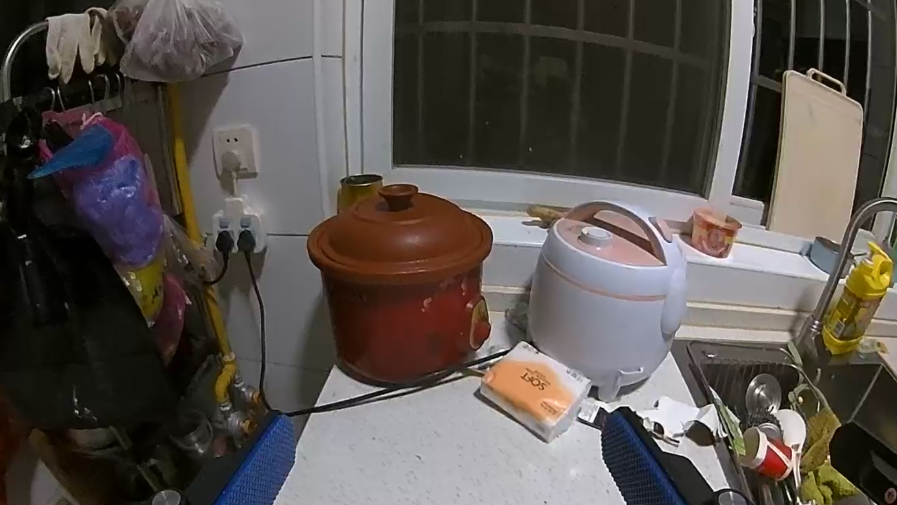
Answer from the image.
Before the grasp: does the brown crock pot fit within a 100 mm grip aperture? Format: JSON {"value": false}
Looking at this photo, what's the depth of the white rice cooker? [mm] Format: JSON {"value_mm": 445}
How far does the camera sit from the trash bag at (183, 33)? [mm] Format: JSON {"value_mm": 406}
